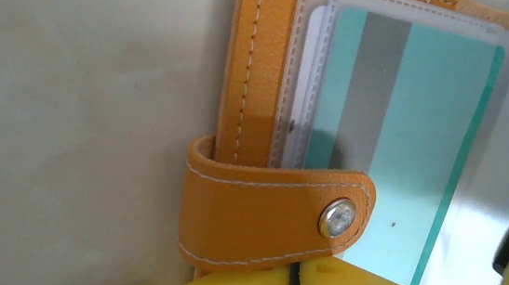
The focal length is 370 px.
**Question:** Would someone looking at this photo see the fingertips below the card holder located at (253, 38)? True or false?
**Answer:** true

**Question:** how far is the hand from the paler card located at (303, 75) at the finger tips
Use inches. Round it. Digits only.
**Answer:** 2

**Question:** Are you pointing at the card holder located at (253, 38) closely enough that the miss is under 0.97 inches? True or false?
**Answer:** false

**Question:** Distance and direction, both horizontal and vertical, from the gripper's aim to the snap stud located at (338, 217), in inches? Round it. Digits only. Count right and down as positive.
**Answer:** (+0, -1)

